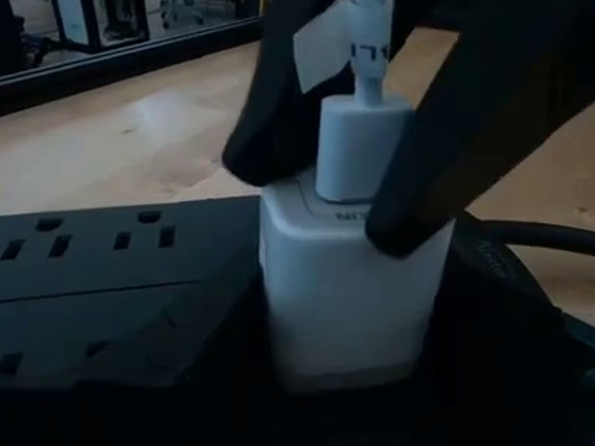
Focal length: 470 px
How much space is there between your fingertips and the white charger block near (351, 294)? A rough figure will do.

About 24 millimetres

